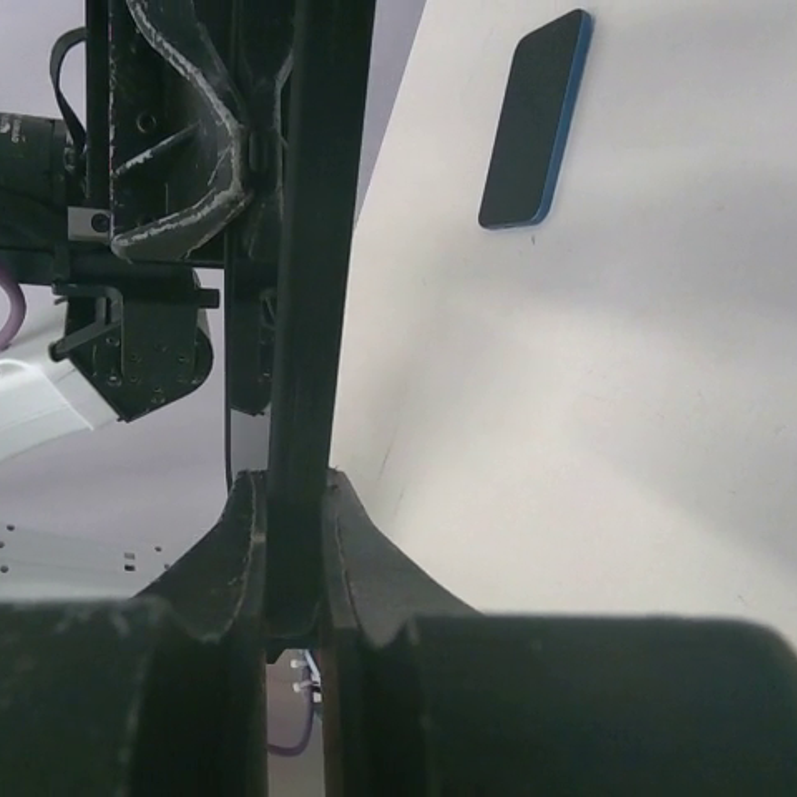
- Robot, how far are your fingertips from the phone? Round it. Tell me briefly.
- Roughly 44 cm.
